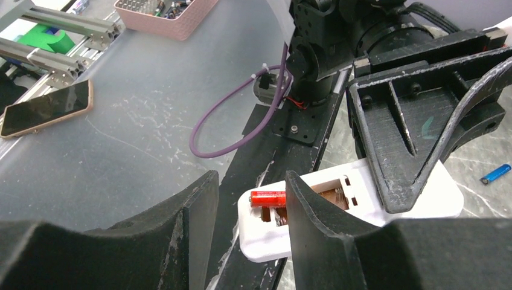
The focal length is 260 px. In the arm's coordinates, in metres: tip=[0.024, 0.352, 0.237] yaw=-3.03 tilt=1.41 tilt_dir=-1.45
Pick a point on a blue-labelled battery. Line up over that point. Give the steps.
Blue-labelled battery: at (495, 172)
Spot straight below the gripper: (254, 189)
Error right in the picture ≈ 0.315 m
Error up in the picture ≈ 0.090 m
Picture right, in the arm's axes = (cos(yaw), sin(yaw)) = (cos(-3.03), sin(-3.03)) = (-0.994, -0.111)
Picture up, in the arm's axes = (-sin(yaw), cos(yaw)) = (0.111, -0.994)
Move = error right * picture right + error up * picture up = 0.315 * (-0.994, -0.111) + 0.090 * (0.111, -0.994) = (-0.303, -0.124) m
Target = tip + move = (0.024, 0.352) + (-0.303, -0.124) = (-0.279, 0.228) m
Length of the move = sqrt((-0.303)^2 + (-0.124)^2) = 0.327 m
Lined up before the move (within 0.02 m)? 0.327 >= 0.02, so no
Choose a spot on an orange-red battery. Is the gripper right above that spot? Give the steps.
Orange-red battery: at (262, 199)
Spot straight below the gripper: (254, 189)
Error right in the picture ≈ 0.005 m
Error up in the picture ≈ -0.007 m
Picture right, in the arm's axes = (cos(yaw), sin(yaw)) = (cos(-3.03), sin(-3.03)) = (-0.994, -0.111)
Picture up, in the arm's axes = (-sin(yaw), cos(yaw)) = (0.111, -0.994)
Move = error right * picture right + error up * picture up = 0.005 * (-0.994, -0.111) + (-0.007) * (0.111, -0.994) = (-0.006, 0.006) m
Target = tip + move = (0.024, 0.352) + (-0.006, 0.006) = (0.018, 0.358) m
Length of the move = sqrt((-0.006)^2 + 0.006^2) = 0.008 m
Lined up (within 0.02 m)? 0.008 < 0.02, so yes
